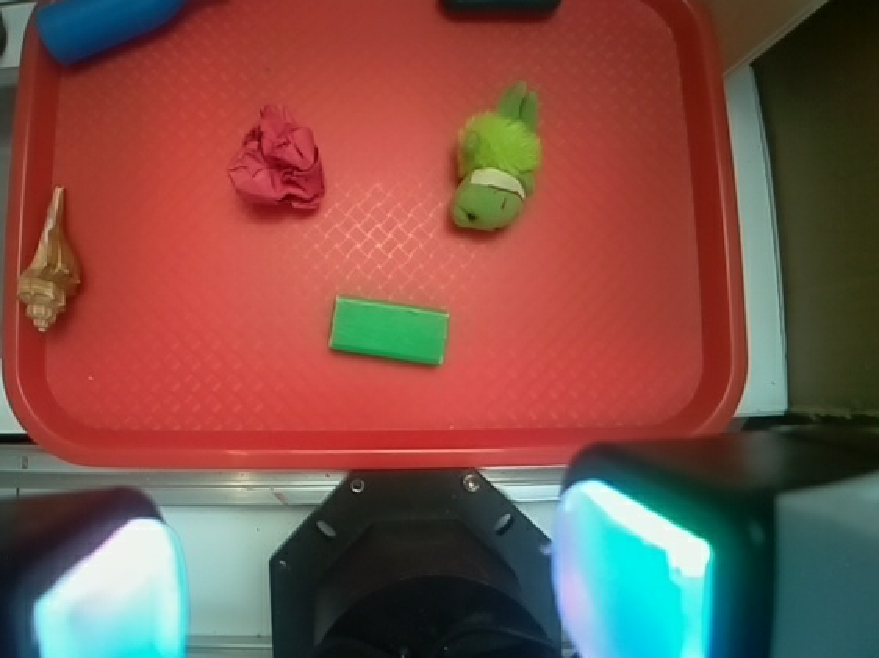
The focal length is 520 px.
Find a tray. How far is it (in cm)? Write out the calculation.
Location: (371, 414)
Edge pixels: (10, 210), (735, 210)
Span in pixels = 735 − 10 = 725 px
True span ≈ 39.8 cm
Depth = focal length × true span ÷ span in pixels = 520 × 39.8 ÷ 725 = 28.5 cm
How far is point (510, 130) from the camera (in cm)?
26.5
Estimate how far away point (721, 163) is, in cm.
28.0
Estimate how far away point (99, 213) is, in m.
0.280
